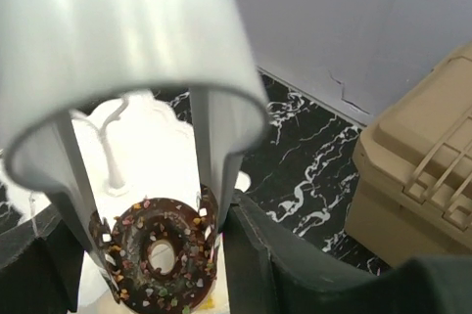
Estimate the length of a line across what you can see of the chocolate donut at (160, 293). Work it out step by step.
Real size ≈ 3.7 cm
Edge pixels: (146, 198), (188, 313)
Size in pixels = √((188 - 146)² + (313 - 198)²) = 122 px
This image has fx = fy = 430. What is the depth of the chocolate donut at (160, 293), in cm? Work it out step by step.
Distance from the camera = focal length × real size / size in pixels = 430 × 3.7 / 122 = 13.0 cm
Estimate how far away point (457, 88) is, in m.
0.43
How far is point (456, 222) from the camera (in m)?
0.37
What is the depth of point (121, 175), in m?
0.32
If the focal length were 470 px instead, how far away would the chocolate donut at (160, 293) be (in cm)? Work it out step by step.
Distance from the camera = focal length × real size / size in pixels = 470 × 3.7 / 122 = 14.3 cm
